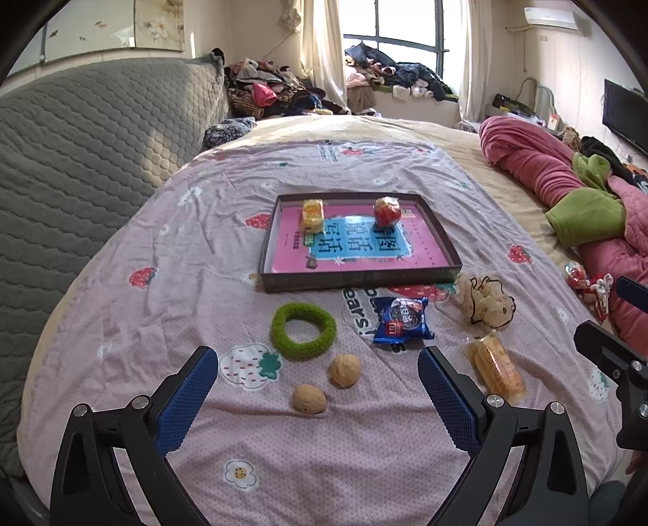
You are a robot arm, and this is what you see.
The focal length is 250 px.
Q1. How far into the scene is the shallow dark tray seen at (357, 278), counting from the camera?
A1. Approximately 34.9 cm.

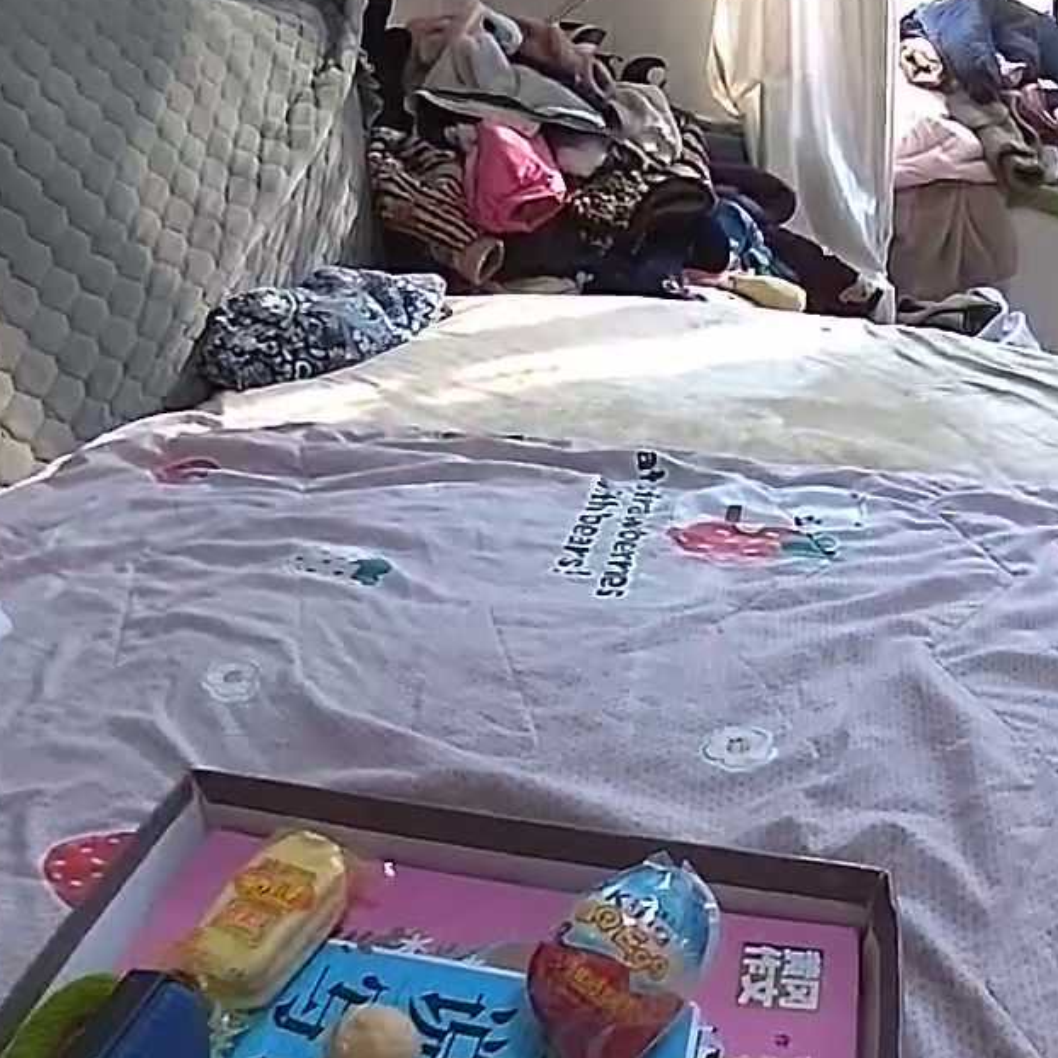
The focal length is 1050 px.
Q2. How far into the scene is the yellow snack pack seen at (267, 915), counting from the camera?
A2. Approximately 36.9 cm.

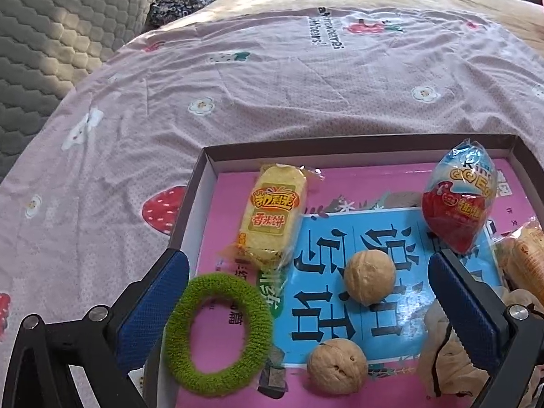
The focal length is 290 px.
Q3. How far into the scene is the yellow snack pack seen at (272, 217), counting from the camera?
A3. Approximately 19.5 cm.

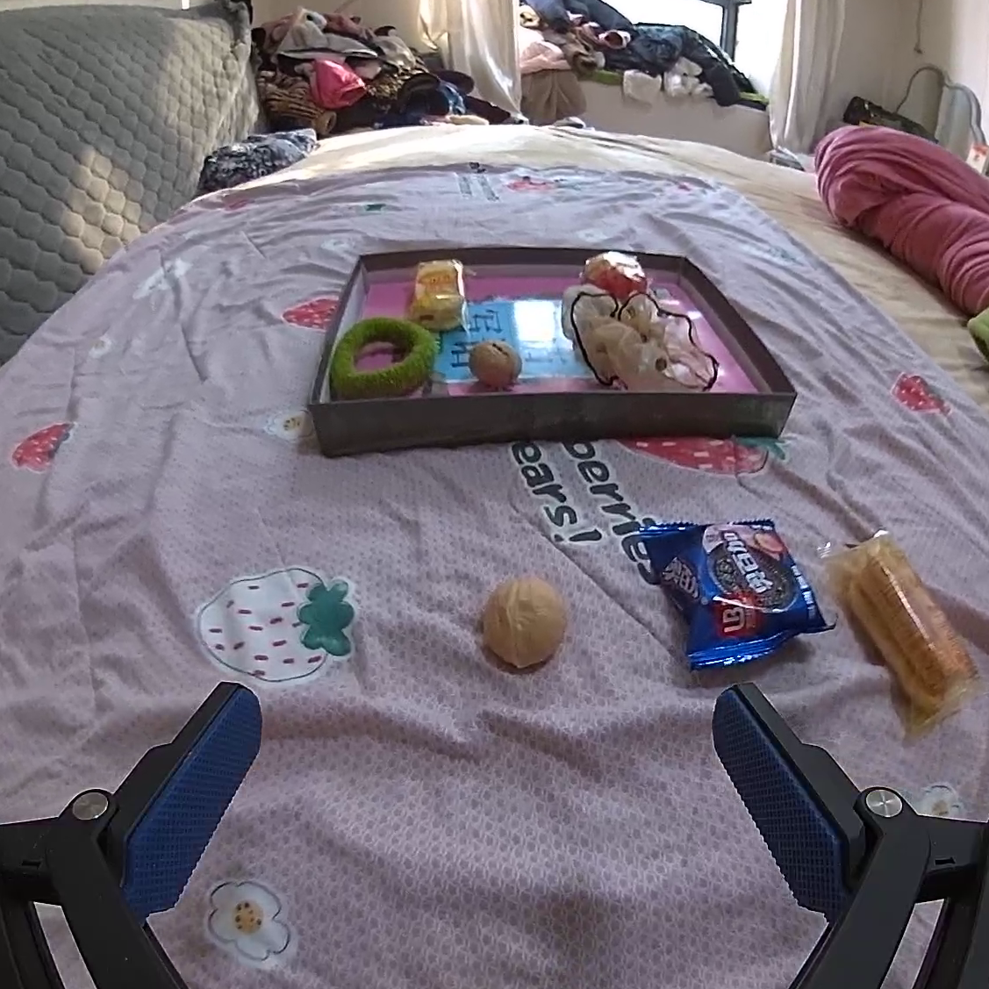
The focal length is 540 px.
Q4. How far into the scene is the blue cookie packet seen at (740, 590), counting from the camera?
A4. Approximately 20.4 cm.

